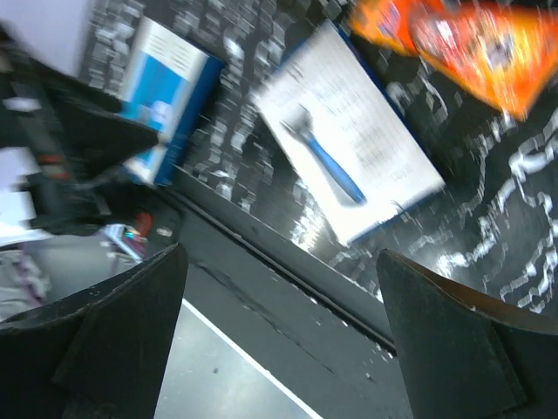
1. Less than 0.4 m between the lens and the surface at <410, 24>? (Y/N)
Y
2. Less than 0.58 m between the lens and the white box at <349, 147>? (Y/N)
Y
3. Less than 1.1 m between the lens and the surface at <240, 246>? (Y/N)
Y
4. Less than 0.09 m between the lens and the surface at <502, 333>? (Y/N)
Y
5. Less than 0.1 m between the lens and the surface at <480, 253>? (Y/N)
N
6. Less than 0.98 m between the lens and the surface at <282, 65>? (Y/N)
Y
